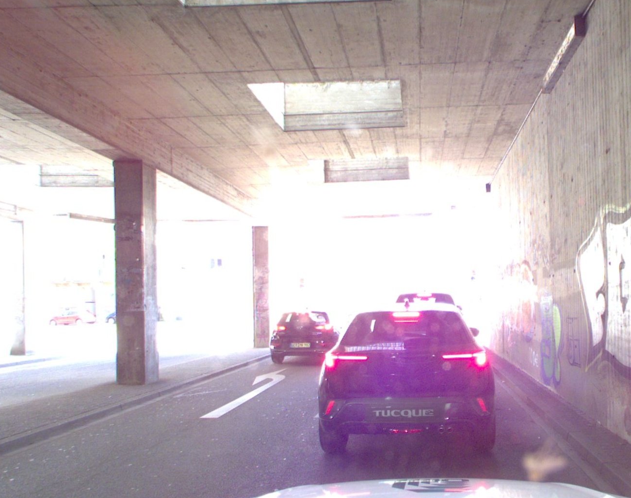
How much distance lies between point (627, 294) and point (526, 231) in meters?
4.61

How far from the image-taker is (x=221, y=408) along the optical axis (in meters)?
7.26

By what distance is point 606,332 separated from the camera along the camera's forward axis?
454 centimetres

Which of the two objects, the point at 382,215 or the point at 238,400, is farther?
the point at 382,215

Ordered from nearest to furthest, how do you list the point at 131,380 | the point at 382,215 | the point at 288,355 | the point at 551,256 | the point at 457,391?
the point at 457,391 → the point at 551,256 → the point at 131,380 → the point at 288,355 → the point at 382,215

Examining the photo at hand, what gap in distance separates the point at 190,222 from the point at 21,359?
22.3 feet

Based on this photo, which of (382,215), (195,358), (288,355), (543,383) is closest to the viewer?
(543,383)

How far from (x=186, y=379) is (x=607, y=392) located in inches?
309

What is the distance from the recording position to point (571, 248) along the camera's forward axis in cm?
586

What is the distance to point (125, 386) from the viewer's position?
29.9 ft

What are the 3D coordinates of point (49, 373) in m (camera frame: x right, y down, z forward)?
(-6.21, 3.08, 13.03)

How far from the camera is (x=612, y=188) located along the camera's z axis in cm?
448

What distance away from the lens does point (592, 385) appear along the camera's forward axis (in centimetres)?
490

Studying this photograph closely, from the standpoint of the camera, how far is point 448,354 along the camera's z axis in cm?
424

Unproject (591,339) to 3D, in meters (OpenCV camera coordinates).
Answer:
(3.31, 1.06, 5.01)

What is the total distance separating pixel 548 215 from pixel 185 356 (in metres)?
11.7

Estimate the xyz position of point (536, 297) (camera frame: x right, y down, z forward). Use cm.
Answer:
(393, 82, 770)

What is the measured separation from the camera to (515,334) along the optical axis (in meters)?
9.51

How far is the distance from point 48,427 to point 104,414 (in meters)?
0.92

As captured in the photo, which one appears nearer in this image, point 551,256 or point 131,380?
point 551,256

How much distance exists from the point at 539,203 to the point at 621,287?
142 inches

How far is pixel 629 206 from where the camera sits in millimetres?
4067

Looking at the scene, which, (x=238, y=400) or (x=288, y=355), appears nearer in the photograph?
(x=238, y=400)
